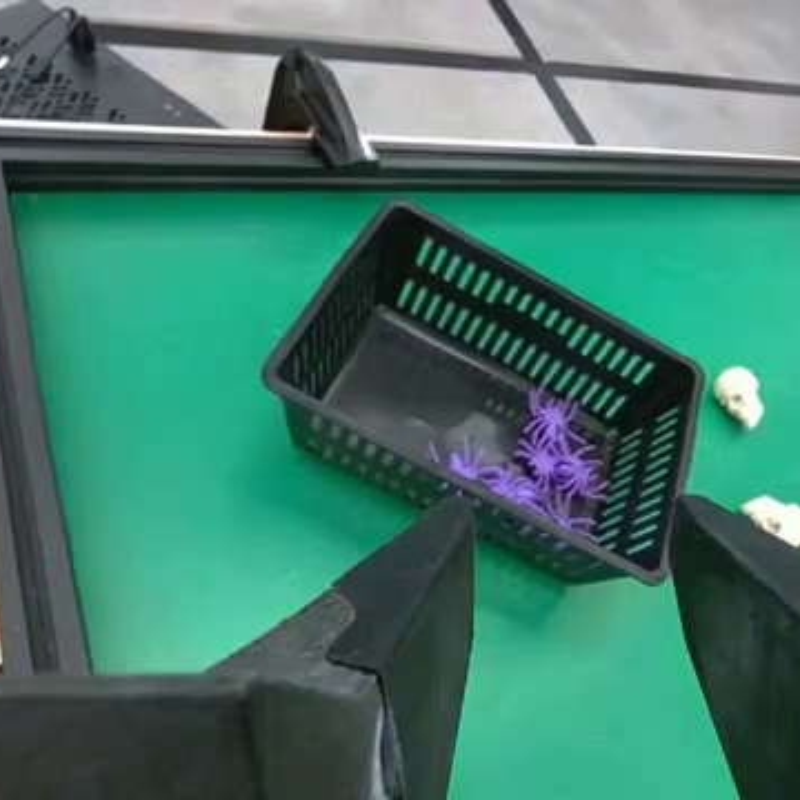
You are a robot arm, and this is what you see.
1. If I drag the purple spider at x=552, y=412 straight away from the white skull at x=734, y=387, which way does it move in the image, right or left?
left
2. Pushing the white skull from its left side in the image, would it travel toward the edge or the middle of the photo?
the edge
